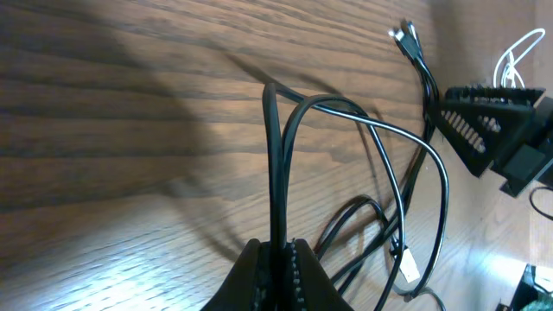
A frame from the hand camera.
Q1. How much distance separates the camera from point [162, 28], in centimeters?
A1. From the viewpoint of this photo, point [162, 28] is 10.9 centimeters away.

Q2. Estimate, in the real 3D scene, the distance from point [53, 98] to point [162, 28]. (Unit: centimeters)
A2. From point [53, 98] to point [162, 28] it is 4.6 centimeters.

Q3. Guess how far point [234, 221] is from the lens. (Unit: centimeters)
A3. The range from the camera to point [234, 221] is 13.5 centimeters.

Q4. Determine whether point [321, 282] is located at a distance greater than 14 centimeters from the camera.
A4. No.

